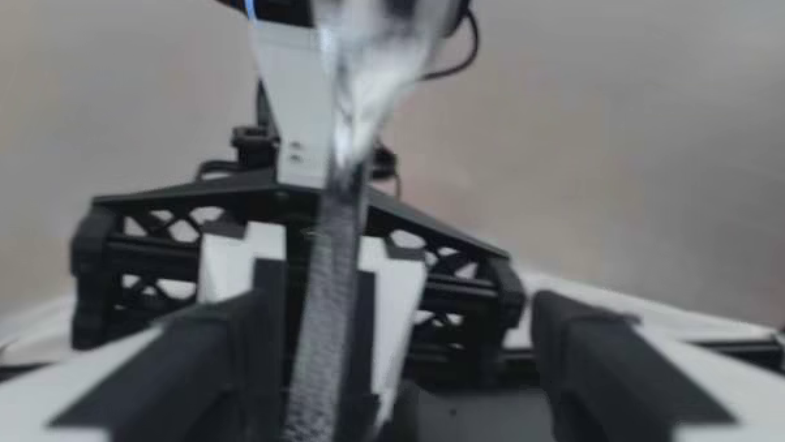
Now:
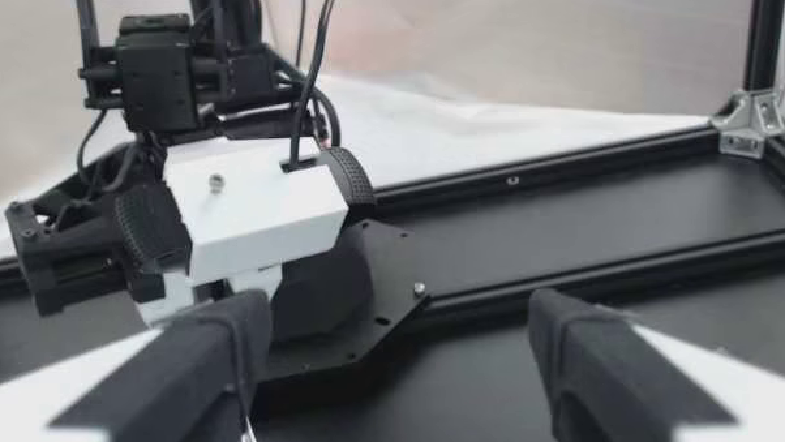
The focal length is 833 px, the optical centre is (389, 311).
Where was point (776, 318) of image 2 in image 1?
out of view
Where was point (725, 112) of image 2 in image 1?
out of view
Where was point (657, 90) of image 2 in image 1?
[722, 294]
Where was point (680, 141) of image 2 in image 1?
[741, 352]
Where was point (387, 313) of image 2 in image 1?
out of view
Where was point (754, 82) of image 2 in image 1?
out of view
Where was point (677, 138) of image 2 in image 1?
[739, 349]
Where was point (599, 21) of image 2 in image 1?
[672, 218]
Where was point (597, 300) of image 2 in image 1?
out of view
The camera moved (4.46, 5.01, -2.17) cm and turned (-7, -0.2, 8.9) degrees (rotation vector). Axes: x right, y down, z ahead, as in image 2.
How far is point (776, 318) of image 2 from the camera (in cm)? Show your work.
In image 1: out of view, so can't triangulate
Estimated depth ~ 55.0 cm
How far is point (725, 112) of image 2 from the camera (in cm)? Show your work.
In image 1: out of view, so can't triangulate
Estimated depth ~ 72.2 cm
